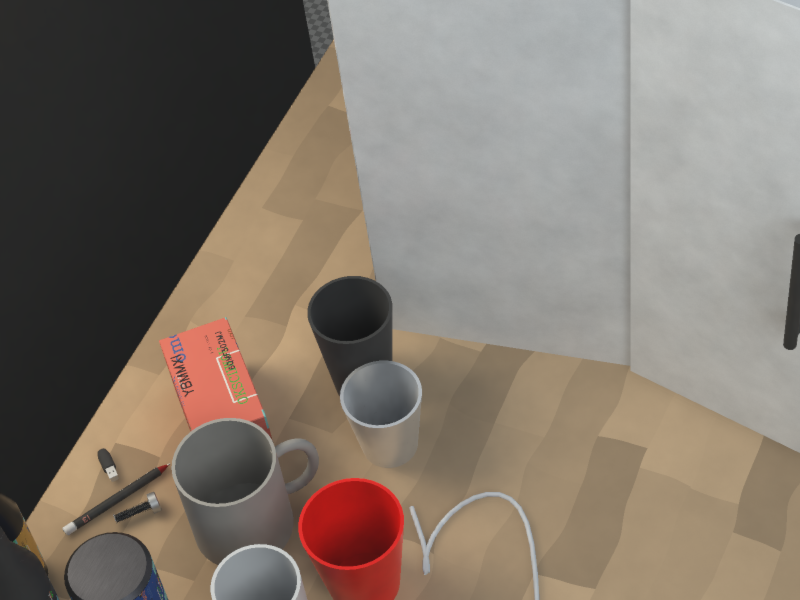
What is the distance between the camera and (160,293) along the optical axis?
2471 mm

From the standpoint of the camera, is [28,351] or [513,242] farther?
[28,351]

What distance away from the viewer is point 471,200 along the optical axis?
1.618 metres

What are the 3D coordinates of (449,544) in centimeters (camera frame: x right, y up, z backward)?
(4.4, -21.7, -165.0)

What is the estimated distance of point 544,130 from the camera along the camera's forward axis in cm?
152.3

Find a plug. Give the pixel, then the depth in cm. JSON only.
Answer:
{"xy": [107, 464], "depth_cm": 172.4}

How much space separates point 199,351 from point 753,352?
50.0 cm

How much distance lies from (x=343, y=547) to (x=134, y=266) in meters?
0.842

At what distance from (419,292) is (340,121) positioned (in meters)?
0.310

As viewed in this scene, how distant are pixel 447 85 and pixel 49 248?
806 millimetres

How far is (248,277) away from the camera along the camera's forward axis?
1.861m

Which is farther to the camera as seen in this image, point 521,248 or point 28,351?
point 28,351

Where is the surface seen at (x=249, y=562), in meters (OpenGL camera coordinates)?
(-0.126, -0.219, -1.558)

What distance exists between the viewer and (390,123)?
5.136 ft

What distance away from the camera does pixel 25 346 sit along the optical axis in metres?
2.182

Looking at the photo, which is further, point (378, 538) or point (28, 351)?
point (28, 351)

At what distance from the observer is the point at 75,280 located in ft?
7.380

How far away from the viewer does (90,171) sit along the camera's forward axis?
2.211 metres
